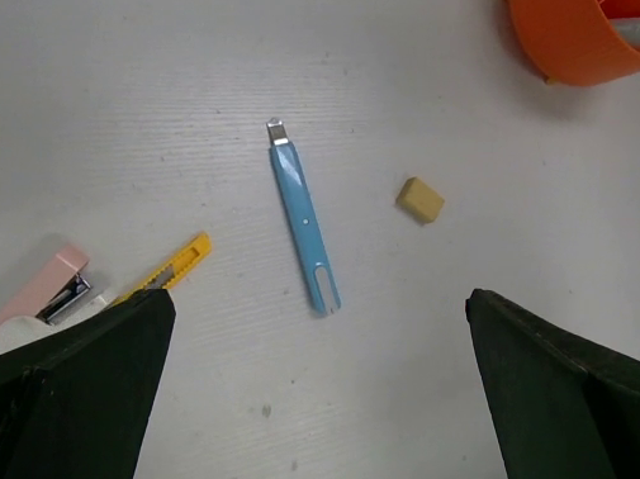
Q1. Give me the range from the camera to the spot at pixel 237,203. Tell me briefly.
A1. The spot at pixel 237,203 sits about 0.339 metres away.

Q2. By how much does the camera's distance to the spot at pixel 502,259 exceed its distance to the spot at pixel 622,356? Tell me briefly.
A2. 0.333 metres.

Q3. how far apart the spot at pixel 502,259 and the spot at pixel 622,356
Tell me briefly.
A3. The distance is about 0.348 metres.

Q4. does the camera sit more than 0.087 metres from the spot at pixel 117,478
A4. yes

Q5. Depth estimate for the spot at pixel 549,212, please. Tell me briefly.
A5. The spot at pixel 549,212 sits about 0.445 metres away.

